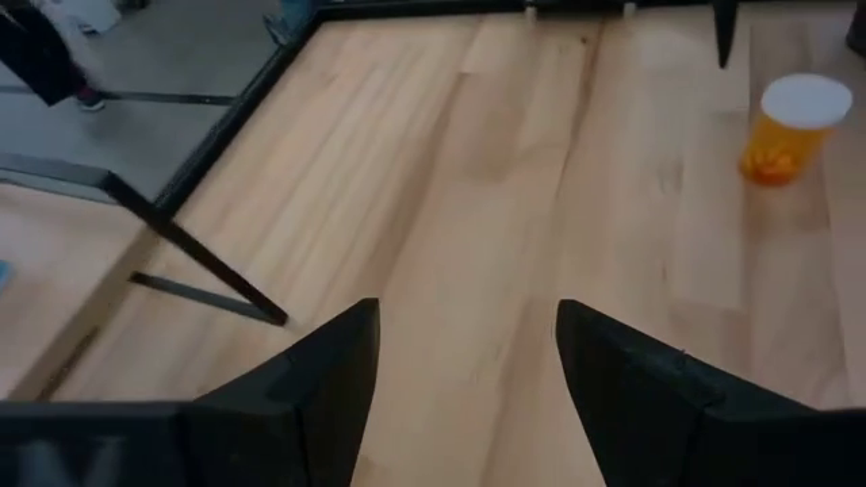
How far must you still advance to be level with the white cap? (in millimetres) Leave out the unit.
202

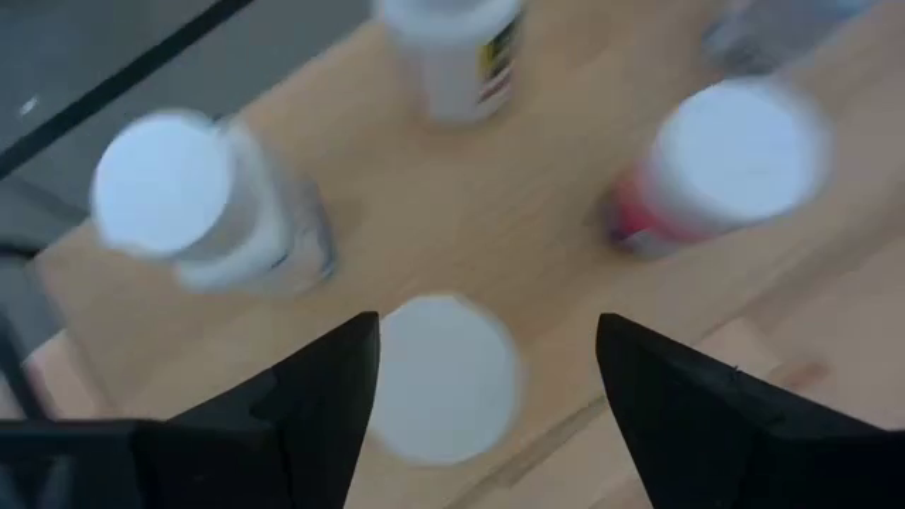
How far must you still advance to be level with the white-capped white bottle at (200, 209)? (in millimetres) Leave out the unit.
19

